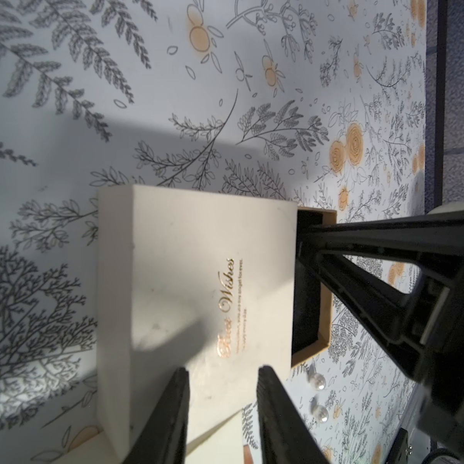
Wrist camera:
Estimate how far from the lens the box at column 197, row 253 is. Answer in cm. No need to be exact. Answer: 10
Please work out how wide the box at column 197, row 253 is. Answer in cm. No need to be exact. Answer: 9
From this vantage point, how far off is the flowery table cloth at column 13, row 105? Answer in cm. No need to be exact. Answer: 9
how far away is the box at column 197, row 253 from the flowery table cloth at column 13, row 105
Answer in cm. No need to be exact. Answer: 8
